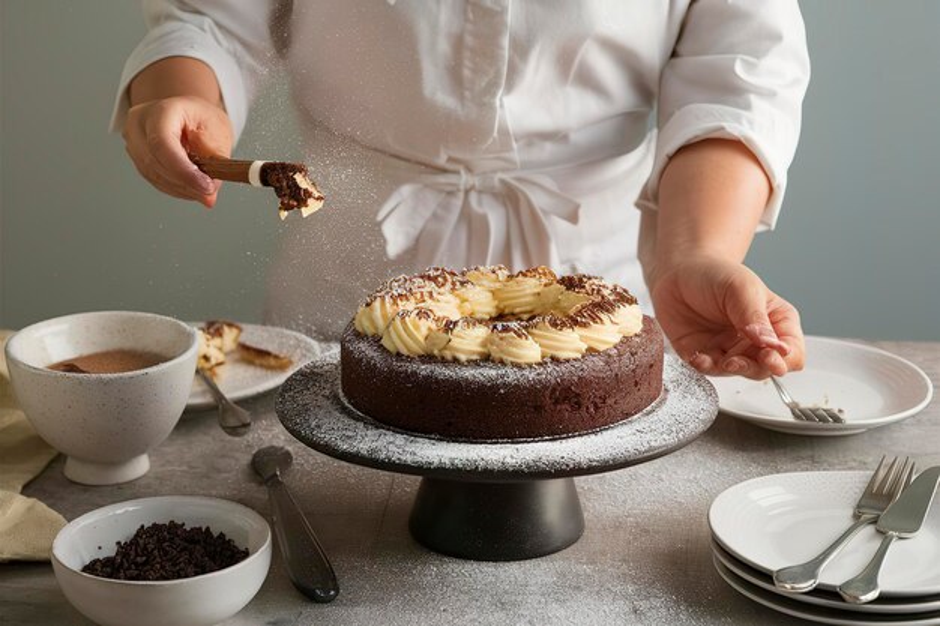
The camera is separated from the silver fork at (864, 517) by 1.3 m.
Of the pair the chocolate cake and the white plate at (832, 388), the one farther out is the white plate.
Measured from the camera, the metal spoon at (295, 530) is 1.3 m away.
